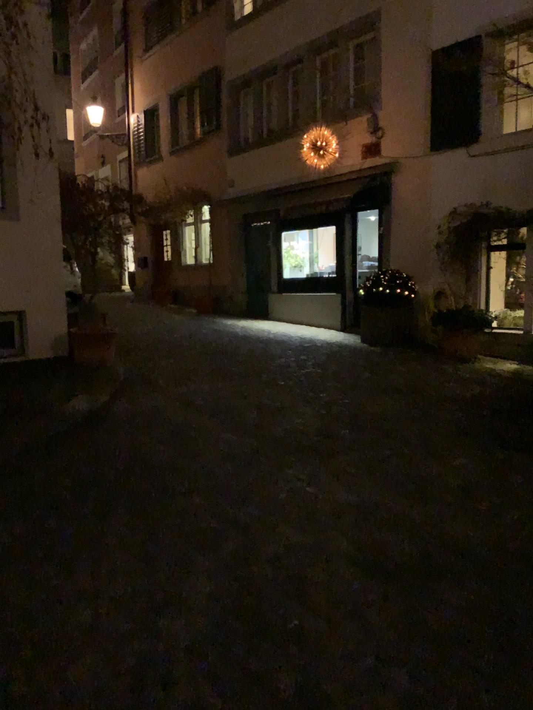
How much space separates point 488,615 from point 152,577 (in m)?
1.36

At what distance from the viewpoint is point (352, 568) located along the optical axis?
8.51 ft

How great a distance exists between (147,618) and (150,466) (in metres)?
1.72

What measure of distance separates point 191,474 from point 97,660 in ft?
5.87

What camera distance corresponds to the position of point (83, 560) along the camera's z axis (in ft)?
8.71

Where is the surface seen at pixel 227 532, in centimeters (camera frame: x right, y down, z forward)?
(-19, 92, 294)

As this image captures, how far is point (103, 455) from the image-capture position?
4090mm

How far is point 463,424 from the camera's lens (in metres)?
4.80

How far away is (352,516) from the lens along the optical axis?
3145 millimetres

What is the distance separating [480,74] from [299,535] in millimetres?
3538

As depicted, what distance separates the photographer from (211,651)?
6.63ft

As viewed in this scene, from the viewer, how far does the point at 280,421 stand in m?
4.94

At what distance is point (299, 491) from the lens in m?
3.48

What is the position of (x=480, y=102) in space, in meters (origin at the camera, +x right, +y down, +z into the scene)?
(1.64, -1.87, 4.52)

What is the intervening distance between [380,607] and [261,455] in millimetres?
1904

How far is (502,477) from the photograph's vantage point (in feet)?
12.1

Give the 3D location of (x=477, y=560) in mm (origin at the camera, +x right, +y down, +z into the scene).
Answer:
(968, 973, 2695)
